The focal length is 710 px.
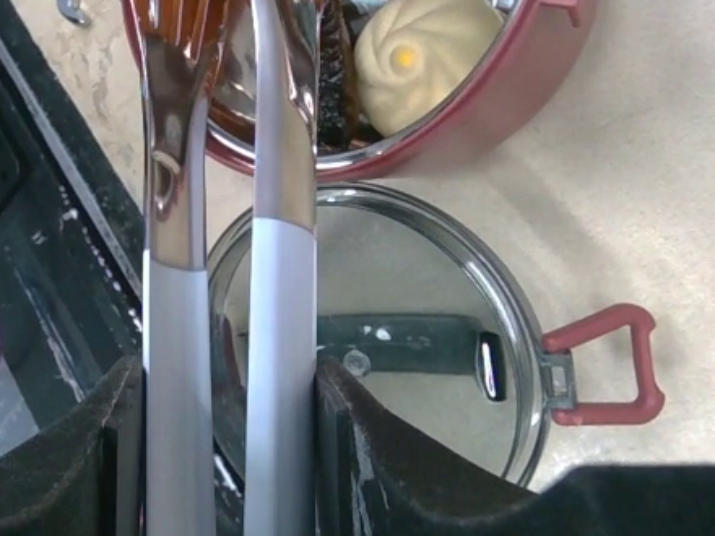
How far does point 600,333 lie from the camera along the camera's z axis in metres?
0.238

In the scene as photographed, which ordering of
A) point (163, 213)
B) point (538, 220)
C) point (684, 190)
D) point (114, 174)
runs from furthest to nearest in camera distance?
point (114, 174), point (538, 220), point (684, 190), point (163, 213)

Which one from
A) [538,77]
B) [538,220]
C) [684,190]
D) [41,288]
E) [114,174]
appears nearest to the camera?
[538,77]

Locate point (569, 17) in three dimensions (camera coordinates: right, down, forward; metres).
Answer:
(0.056, -0.068, 0.200)

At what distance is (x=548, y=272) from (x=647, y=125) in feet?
0.201

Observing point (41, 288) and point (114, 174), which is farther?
point (41, 288)

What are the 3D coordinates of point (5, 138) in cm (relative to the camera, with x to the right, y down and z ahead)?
(-21.2, -7.8, 39.5)

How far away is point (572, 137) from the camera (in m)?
0.270

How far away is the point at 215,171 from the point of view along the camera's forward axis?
1.128 feet

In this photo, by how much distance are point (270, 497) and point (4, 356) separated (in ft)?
1.211

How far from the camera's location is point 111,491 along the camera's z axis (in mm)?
69

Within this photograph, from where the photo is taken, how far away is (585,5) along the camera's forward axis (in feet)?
0.615

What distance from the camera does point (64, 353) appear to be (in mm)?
395

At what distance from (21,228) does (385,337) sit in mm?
243

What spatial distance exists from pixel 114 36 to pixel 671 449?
31.8cm

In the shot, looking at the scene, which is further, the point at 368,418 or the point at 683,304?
the point at 683,304

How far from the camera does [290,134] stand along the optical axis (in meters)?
0.134

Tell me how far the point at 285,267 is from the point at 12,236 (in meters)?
0.345

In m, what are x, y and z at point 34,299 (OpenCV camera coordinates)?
(-0.194, 0.020, 0.402)

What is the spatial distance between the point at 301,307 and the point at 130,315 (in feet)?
0.905

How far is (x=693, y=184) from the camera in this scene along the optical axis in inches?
10.05

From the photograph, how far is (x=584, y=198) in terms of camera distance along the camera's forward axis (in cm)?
27.0

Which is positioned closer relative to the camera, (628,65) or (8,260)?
(628,65)
